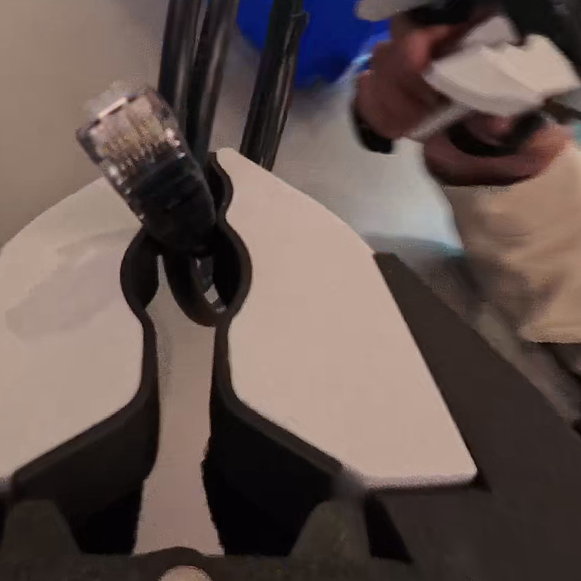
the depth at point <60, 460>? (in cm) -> 6.4
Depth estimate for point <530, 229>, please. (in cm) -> 40.8
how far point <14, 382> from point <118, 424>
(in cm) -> 1.5
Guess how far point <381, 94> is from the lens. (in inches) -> 12.5
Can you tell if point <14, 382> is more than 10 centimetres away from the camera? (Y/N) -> N
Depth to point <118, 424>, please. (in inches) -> 2.7
